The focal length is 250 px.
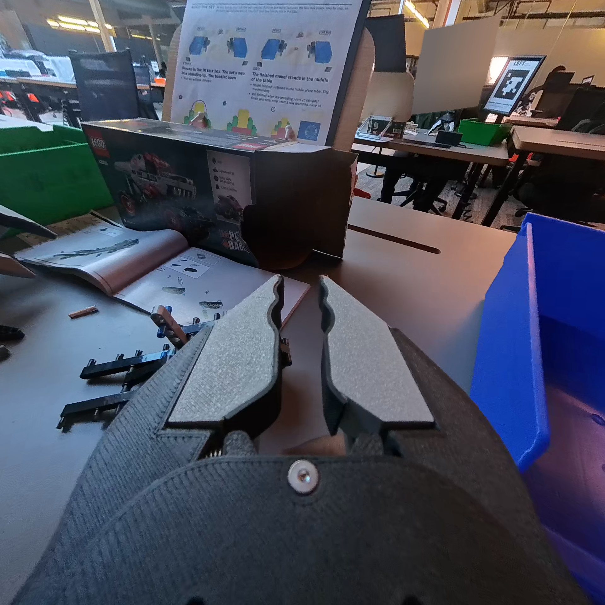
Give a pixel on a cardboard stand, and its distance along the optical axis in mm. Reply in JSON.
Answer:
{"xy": [354, 82], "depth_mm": 338}

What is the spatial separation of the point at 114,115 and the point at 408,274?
1.817 m

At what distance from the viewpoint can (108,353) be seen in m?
0.232

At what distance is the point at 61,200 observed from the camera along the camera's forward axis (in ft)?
1.337

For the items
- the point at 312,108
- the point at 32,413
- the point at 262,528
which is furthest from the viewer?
the point at 312,108

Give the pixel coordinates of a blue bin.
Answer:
(540, 327)

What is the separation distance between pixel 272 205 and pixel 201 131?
0.458 feet

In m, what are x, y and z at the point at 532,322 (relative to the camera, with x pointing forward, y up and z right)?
(0.140, -0.011, 0.128)

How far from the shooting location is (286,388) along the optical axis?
0.216 metres

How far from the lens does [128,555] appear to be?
40 millimetres

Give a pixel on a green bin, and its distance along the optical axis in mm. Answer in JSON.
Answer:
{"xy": [42, 173], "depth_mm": 374}

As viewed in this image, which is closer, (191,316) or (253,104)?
(191,316)

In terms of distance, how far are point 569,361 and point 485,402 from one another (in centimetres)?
17.1

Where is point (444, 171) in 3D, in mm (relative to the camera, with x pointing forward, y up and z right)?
(1388, 716, 776)

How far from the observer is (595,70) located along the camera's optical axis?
399.5 cm

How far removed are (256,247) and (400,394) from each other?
0.955 feet

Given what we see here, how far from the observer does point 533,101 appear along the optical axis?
3.242 meters

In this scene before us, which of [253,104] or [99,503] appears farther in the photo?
[253,104]

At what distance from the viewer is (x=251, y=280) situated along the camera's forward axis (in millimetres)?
323

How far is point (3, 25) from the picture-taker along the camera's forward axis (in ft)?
12.799
